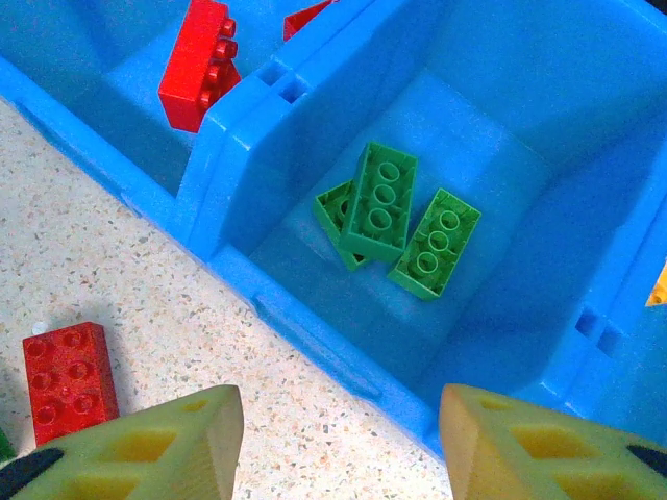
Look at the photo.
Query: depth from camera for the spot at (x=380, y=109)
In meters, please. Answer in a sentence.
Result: In camera coordinates, the spot at (x=380, y=109) has a depth of 0.285 meters.
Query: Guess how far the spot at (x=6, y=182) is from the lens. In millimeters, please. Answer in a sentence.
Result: The estimated depth of the spot at (x=6, y=182) from the camera is 239 millimeters.
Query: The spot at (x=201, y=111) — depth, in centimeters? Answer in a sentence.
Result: The range from the camera to the spot at (x=201, y=111) is 21.1 centimeters.
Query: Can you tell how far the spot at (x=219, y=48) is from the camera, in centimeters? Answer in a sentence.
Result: The z-distance from the camera to the spot at (x=219, y=48) is 21.5 centimeters.
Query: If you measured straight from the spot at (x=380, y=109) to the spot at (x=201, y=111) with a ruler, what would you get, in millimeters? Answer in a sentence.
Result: In the real scene, the spot at (x=380, y=109) and the spot at (x=201, y=111) are separated by 129 millimeters, point to point.
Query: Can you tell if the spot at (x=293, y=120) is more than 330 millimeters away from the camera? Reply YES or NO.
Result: NO
